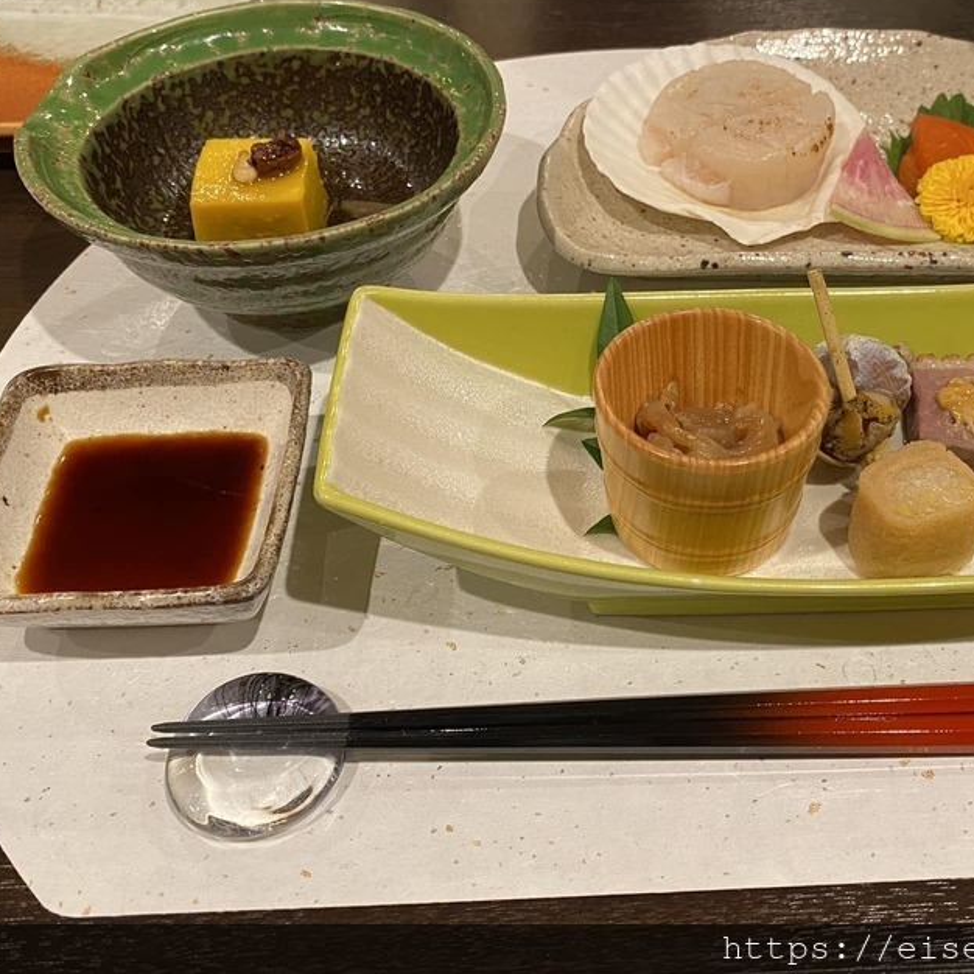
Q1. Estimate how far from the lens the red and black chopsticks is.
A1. 250 millimetres

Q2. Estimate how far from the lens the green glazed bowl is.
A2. 348 millimetres

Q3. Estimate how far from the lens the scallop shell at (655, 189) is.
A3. 354 millimetres

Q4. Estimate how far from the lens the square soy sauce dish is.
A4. 283 millimetres

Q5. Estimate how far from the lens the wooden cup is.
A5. 251 millimetres

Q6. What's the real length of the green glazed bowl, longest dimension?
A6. 117 millimetres

